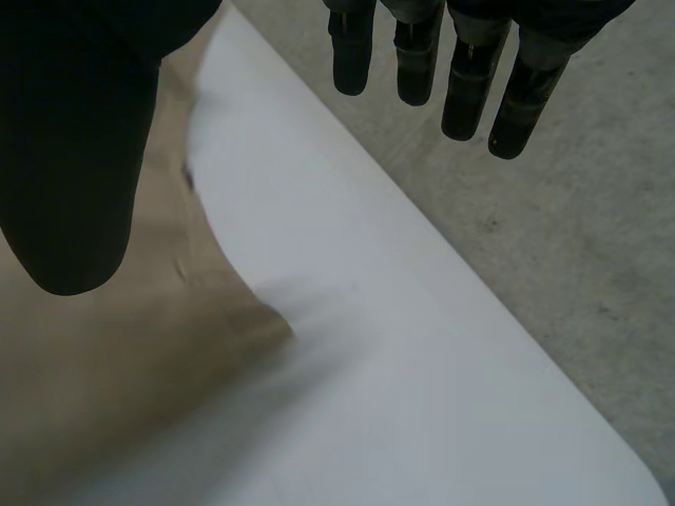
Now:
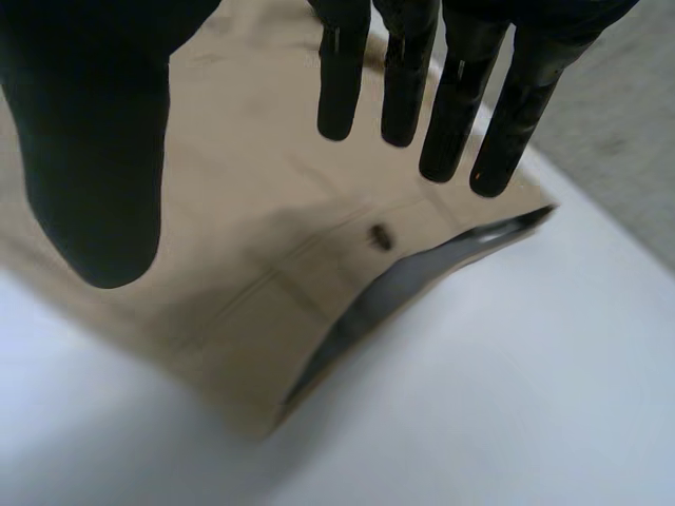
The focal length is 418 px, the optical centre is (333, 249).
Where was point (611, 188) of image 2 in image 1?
[488, 260]
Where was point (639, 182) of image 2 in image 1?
[509, 258]
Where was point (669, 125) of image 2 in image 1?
[530, 215]
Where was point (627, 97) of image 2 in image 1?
[501, 187]
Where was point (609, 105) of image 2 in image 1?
[487, 192]
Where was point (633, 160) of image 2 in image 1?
[505, 239]
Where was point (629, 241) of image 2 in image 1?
[500, 308]
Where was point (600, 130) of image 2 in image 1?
[481, 211]
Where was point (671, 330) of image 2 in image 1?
[526, 389]
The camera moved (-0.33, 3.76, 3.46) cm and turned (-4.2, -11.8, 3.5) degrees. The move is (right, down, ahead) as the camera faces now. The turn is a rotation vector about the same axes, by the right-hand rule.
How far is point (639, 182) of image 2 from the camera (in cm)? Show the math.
Match in image 1: (509, 258)
Lens distortion: small
Without the rotation = (509, 258) rotated by (4.2, 11.8, -3.5) degrees = (622, 212)
Disparity in y = 212 − 182 = 30 px
Pixels from centre = 212 − 249 = -37 px
Depth = (focal length × move down − pixels from centre × move ahead) / disparity = (418 × 3.76 − (-37) × 3.46) / 30 = (1571.68 − (-128.02)) / 30 = 1699.7 / 30 = 56.7 cm
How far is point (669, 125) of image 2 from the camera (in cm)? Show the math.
Match in image 1: (530, 215)
Lens distortion: small
Without the rotation = (530, 215) rotated by (4.2, 11.8, -3.5) degrees = (647, 161)
Disparity in y = 161 − 125 = 36 px
Pixels from centre = 161 − 249 = -88 px
Depth = (focal length × move down − pixels from centre × move ahead) / disparity = (418 × 3.76 − (-88) × 3.46) / 36 = (1571.68 − (-304.48)) / 36 = 1876.16 / 36 = 52.1 cm
